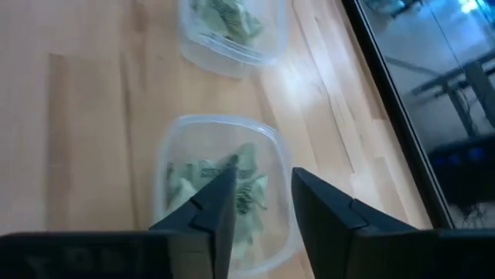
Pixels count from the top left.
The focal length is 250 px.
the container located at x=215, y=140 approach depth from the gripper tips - 6.6 centimetres.
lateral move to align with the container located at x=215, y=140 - Left 3.2 centimetres.
